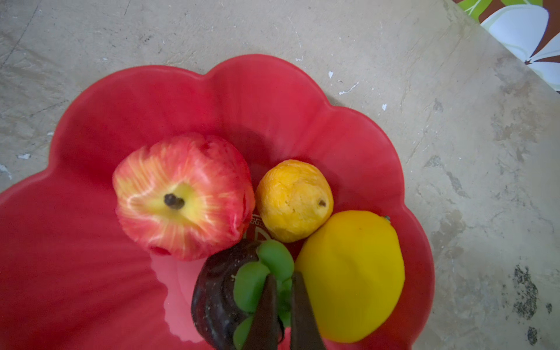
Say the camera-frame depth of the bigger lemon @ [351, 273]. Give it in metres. ~0.114 metres
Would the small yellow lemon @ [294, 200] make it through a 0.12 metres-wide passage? Yes
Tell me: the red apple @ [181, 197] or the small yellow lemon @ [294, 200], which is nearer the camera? The red apple
